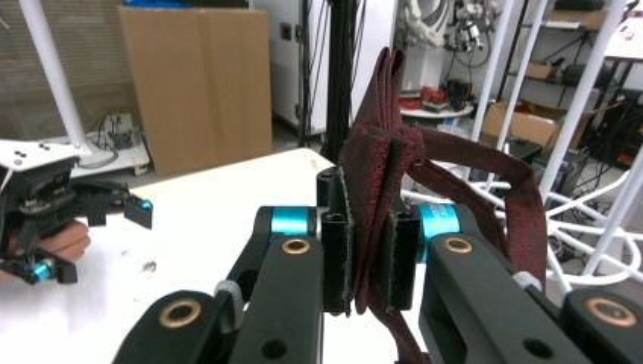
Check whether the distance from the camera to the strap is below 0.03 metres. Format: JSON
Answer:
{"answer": false}
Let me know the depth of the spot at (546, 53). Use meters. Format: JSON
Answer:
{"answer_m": 2.84}
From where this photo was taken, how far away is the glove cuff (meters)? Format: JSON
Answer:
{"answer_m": null}
